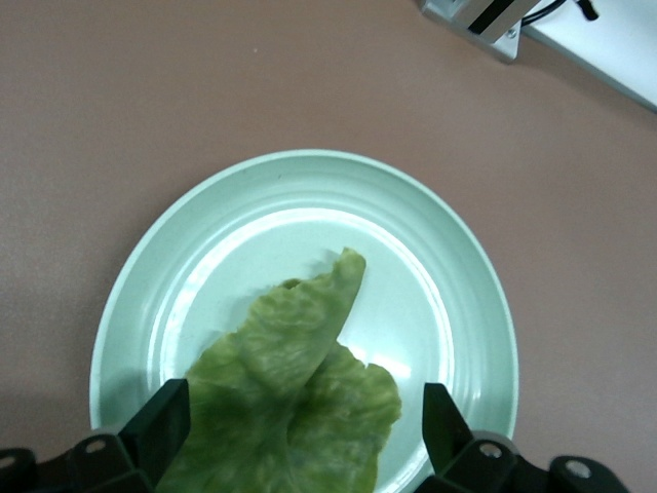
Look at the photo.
Q1. Is the point at (297, 307) less than 14 cm away from where the picture was taken? (Y/N)
A1. N

Q2. I want to know how far the point at (259, 420) is from the camera.
A2. around 17.1 cm

Q3. Which sits further from the lens, the point at (401, 145) or the point at (171, 265)?
A3. the point at (401, 145)

